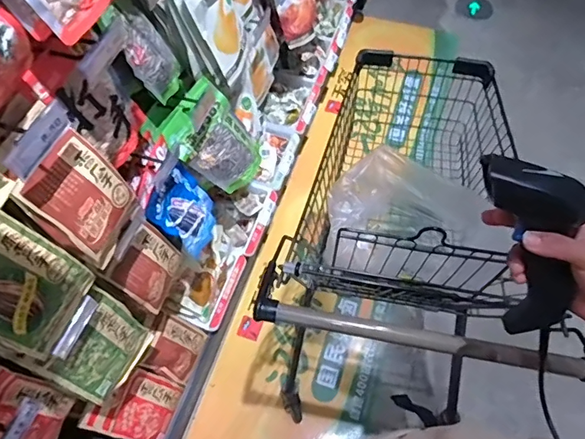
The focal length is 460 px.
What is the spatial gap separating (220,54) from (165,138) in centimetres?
22.2

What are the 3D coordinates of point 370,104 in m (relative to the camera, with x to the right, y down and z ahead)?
(0.210, -0.310, 1.250)

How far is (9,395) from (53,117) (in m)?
0.52

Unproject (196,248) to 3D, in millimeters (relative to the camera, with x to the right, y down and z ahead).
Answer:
(-221, 66, 1068)

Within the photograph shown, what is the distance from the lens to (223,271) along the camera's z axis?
1.39 m

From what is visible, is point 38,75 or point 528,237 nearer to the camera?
point 528,237

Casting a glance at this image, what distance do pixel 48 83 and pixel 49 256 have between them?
25.7 centimetres

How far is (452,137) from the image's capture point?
1.29 metres

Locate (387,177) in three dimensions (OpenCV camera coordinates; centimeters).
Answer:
(22.2, -9.8, 108.6)

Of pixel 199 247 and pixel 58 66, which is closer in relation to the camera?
pixel 58 66

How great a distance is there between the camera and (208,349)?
1.41m

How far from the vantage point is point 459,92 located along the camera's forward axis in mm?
1178

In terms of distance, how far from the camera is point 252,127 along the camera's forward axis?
50.80 inches

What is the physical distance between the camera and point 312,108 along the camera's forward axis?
175.5 cm

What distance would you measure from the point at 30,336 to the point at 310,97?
1.34 metres

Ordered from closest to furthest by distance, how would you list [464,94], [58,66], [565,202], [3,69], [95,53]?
[565,202]
[3,69]
[95,53]
[58,66]
[464,94]

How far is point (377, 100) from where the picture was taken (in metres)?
1.24

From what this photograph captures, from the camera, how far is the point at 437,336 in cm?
61.0

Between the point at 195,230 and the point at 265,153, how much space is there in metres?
0.64

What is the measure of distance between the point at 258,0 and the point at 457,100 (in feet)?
2.26

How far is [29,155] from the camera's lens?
0.56m

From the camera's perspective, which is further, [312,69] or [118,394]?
[312,69]

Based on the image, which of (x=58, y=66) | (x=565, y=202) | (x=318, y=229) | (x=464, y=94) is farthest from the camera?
(x=464, y=94)
